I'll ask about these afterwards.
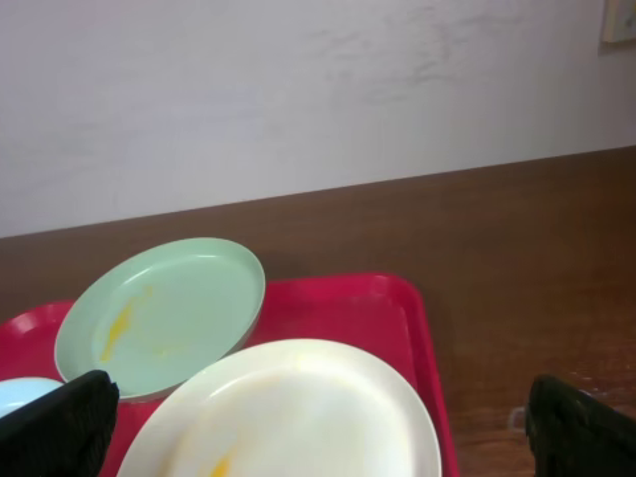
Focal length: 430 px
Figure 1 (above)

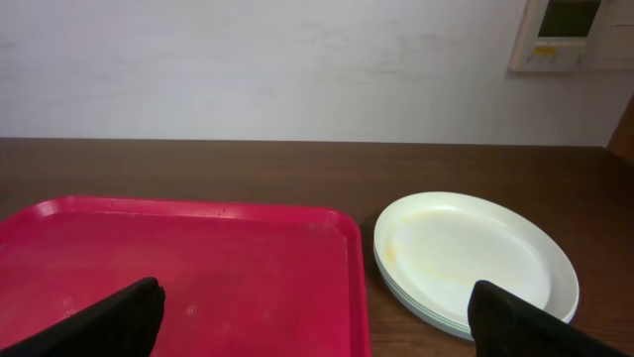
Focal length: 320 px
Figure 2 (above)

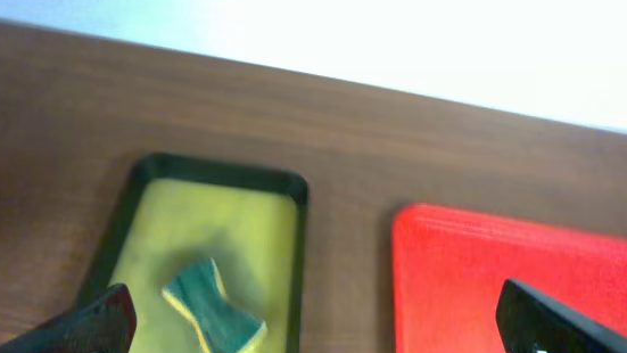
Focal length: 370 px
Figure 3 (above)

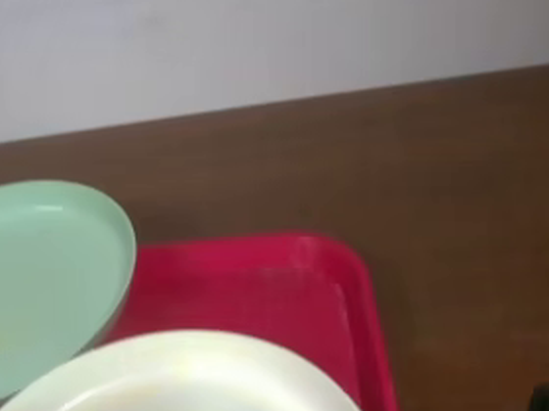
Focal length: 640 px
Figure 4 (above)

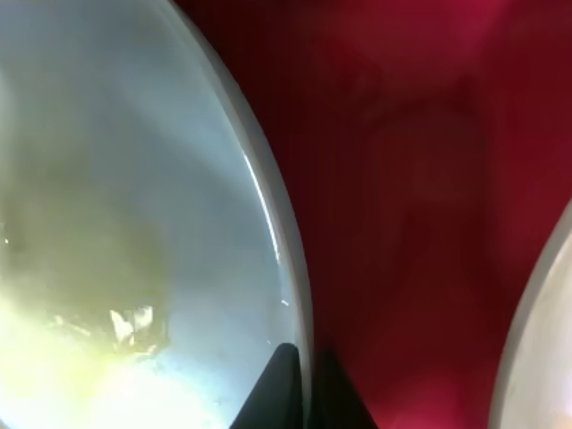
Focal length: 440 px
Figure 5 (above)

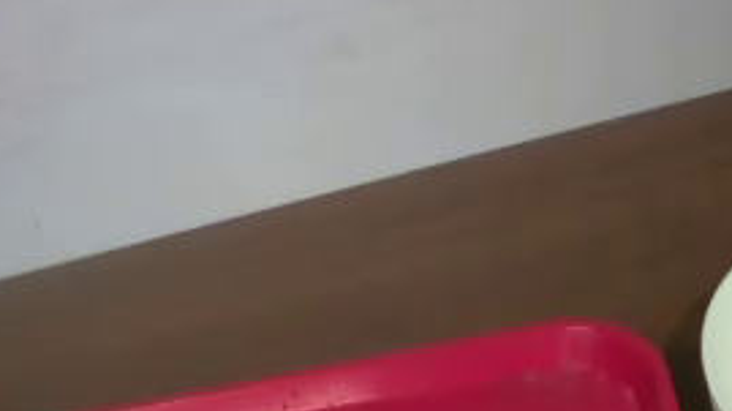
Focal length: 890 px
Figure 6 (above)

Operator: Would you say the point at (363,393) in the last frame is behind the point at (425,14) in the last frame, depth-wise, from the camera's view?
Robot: No.
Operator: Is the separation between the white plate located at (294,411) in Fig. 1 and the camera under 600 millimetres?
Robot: Yes.
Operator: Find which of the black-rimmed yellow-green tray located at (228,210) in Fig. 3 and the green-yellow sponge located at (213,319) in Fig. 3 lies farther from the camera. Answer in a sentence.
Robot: Of the black-rimmed yellow-green tray located at (228,210) in Fig. 3 and the green-yellow sponge located at (213,319) in Fig. 3, the one with the larger depth is the black-rimmed yellow-green tray.
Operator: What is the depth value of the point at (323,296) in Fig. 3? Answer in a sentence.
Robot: As far as I can tell, the point at (323,296) in Fig. 3 is 383 millimetres from the camera.
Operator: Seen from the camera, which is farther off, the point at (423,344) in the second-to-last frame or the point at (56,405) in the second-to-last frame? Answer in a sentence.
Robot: Of the point at (423,344) in the second-to-last frame and the point at (56,405) in the second-to-last frame, the more distant from the viewpoint is the point at (56,405) in the second-to-last frame.
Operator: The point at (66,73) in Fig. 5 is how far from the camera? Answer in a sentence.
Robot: The distance between the lens and the point at (66,73) in Fig. 5 is 108 millimetres.
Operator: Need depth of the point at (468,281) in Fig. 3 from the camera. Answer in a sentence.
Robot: From where the picture was taken, the point at (468,281) in Fig. 3 is about 419 millimetres away.
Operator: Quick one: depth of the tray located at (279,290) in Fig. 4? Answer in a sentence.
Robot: The tray located at (279,290) in Fig. 4 sits 381 millimetres from the camera.
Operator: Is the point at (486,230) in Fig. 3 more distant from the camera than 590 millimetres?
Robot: No.
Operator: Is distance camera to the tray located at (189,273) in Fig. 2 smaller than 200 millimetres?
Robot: No.
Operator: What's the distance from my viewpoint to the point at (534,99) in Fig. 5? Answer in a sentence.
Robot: The camera depth at the point at (534,99) in Fig. 5 is 71 millimetres.
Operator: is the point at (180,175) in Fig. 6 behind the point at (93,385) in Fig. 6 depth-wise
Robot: Yes.
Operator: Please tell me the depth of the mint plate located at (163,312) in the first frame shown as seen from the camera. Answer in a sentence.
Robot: The photo places the mint plate located at (163,312) in the first frame shown at a depth of 404 millimetres.
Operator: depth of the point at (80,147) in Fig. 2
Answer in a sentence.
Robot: The range from the camera to the point at (80,147) in Fig. 2 is 601 millimetres.
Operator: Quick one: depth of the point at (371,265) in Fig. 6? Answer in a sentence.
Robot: The depth of the point at (371,265) in Fig. 6 is 528 millimetres.
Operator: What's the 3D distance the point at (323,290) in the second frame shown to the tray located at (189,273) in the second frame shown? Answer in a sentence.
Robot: The distance separating the point at (323,290) in the second frame shown and the tray located at (189,273) in the second frame shown is roughly 136 millimetres.
